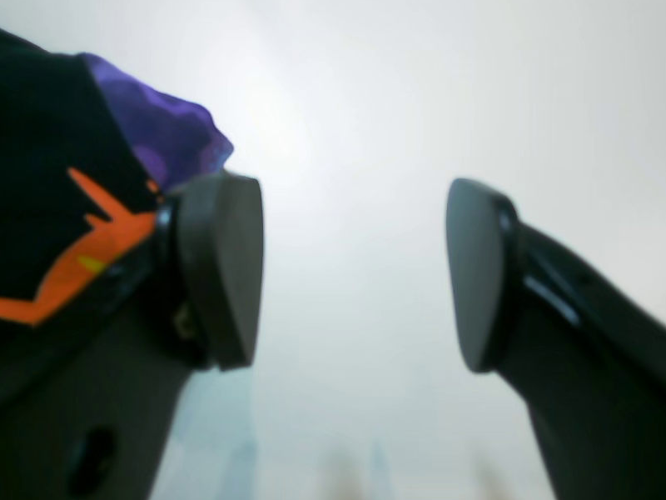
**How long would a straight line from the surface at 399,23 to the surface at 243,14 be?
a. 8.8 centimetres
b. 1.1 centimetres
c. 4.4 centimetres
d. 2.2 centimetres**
a.

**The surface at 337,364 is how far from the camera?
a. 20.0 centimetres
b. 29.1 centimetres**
a.

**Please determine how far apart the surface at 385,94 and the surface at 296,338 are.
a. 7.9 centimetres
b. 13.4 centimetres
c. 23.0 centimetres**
b.

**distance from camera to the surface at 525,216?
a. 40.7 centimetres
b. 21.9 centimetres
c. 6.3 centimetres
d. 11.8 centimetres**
b.

